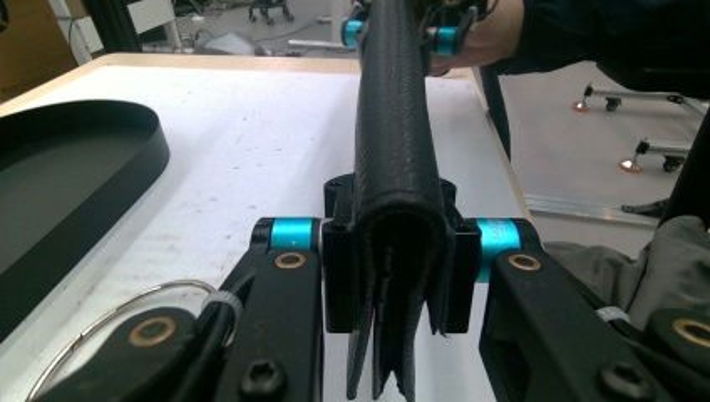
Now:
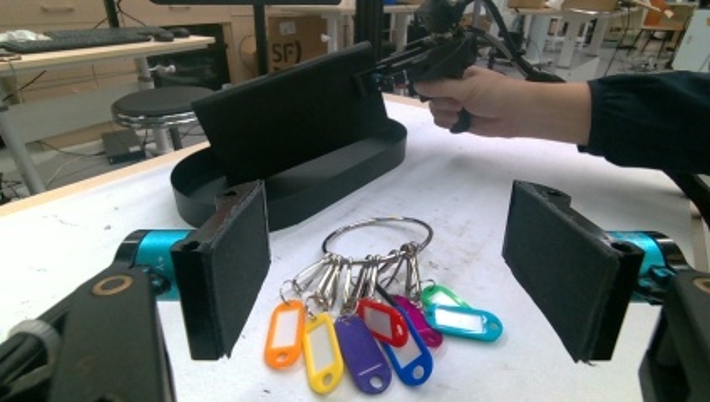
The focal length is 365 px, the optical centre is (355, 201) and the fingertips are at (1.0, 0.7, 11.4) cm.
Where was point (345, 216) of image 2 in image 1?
[77, 311]
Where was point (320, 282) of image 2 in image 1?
out of view
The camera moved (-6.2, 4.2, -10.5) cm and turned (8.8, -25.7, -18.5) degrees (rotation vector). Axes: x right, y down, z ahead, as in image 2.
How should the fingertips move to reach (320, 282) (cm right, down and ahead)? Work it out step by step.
Same point in image 1: out of view, so can't triangulate
Estimated depth ≈ 25.1 cm
Right of the camera = (x − centre x) × depth ÷ focal length = (320 − 355) × 25.1 ÷ 365 = -2.4 cm
Down from the camera = (y − centre y) × depth ÷ focal length = (282 − 201) × 25.1 ÷ 365 = 5.6 cm
From the fingertips = (right, down, depth) − fingertips = (-2.4, 5.6, 25.1) − (1.0, 0.7, 11.4) = (-3.4, 4.9, 13.7) cm
Between the fingers? no
